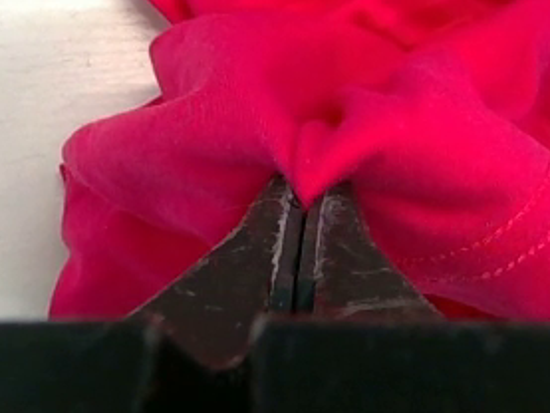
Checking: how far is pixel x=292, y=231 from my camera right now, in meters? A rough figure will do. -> 0.11 m
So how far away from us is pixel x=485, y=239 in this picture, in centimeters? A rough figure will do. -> 14 cm
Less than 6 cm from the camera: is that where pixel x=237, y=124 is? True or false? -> false
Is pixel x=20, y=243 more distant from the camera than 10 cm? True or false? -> true
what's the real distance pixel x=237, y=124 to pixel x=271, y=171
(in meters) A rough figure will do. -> 0.01 m
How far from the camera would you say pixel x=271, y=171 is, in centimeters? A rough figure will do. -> 14 cm
